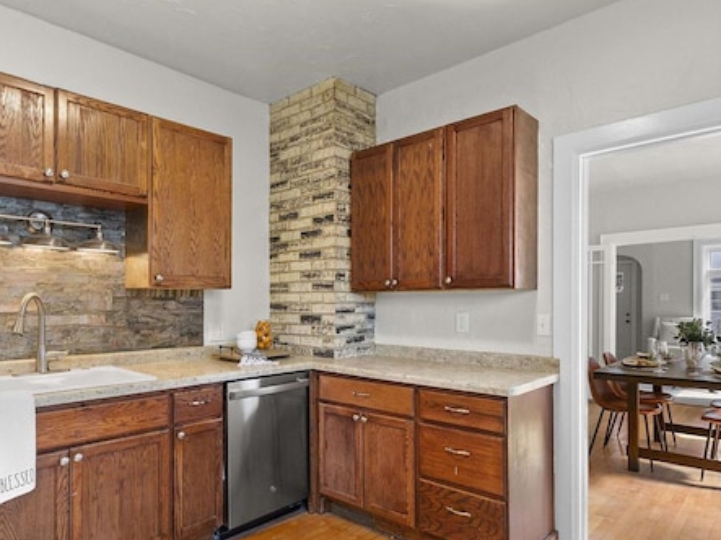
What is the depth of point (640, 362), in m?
4.160
